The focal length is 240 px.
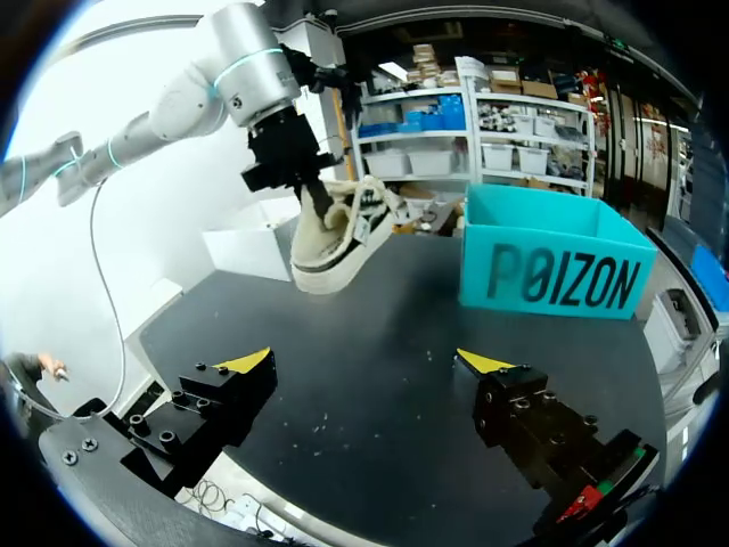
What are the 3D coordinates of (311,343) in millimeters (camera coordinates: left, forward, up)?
(93, 388, -123)

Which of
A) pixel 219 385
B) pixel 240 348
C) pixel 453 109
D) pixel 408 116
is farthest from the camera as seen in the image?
pixel 408 116

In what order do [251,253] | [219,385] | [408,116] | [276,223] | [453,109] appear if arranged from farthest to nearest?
1. [408,116]
2. [453,109]
3. [276,223]
4. [251,253]
5. [219,385]

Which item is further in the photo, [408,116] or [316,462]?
[408,116]

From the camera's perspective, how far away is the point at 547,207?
468mm

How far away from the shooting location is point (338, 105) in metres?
1.836

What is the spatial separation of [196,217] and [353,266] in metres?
1.590

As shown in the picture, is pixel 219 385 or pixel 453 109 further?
pixel 453 109

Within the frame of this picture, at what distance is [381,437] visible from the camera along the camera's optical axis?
235mm

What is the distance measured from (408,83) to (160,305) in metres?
2.602

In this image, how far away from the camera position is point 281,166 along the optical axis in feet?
0.859

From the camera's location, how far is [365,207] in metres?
0.323

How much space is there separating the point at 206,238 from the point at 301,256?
58.4 centimetres

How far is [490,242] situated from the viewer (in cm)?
32.5

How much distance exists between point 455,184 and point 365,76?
1.754 meters

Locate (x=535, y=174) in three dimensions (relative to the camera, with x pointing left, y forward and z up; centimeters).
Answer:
(-150.5, 163.0, 85.3)

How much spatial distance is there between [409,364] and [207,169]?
1.784m

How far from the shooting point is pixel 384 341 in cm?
37.1

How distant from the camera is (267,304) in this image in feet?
1.648

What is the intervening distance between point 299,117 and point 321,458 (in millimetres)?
420

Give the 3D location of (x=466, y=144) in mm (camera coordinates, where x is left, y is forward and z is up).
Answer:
(-955, 1937, 1212)

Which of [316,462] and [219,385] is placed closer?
[219,385]

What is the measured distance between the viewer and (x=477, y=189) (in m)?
0.537
